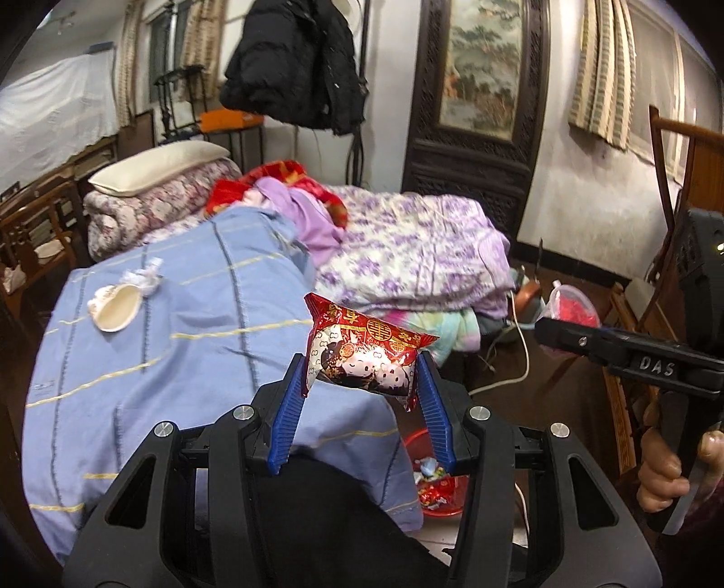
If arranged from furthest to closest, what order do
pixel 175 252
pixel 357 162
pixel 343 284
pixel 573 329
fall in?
pixel 357 162 > pixel 343 284 > pixel 175 252 > pixel 573 329

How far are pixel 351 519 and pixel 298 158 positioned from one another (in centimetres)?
164.3

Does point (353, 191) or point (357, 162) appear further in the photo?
point (357, 162)

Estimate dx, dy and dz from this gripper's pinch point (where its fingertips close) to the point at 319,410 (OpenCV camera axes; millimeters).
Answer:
(-40, 76, 106)

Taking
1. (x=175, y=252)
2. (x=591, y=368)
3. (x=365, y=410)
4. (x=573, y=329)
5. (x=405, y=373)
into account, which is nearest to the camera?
(x=405, y=373)

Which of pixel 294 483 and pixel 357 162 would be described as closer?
pixel 294 483

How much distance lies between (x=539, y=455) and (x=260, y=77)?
38.80 inches

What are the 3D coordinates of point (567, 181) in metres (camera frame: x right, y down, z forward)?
(1.123, -0.592, 1.143)

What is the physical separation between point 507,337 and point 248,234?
883 millimetres

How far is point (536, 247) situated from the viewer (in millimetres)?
1415

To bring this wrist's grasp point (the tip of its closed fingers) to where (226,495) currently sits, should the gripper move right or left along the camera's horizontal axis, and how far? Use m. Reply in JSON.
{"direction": "left", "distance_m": 0.029}

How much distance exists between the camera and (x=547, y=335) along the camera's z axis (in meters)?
0.15

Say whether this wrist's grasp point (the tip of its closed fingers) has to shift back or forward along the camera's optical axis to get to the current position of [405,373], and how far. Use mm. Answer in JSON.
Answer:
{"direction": "back", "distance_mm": 21}

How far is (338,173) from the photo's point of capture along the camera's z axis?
1.47 meters

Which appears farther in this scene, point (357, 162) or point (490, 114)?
point (357, 162)

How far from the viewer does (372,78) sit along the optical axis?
1174 mm

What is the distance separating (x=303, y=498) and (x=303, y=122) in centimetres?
116.6

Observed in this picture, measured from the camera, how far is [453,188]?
1171 mm

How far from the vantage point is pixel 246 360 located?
0.884 ft

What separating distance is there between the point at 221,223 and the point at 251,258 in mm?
189

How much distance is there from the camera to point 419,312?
62.4cm

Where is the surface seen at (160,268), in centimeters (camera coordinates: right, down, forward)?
(-35.1, -3.6, 39.1)

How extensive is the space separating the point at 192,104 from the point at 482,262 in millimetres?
2117

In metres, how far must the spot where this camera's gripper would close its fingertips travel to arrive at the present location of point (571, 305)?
0.16

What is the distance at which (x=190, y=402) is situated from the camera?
21.9 centimetres

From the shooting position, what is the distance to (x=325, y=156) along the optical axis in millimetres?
1430

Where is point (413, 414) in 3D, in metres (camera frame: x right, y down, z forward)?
(0.147, 0.364, 0.743)
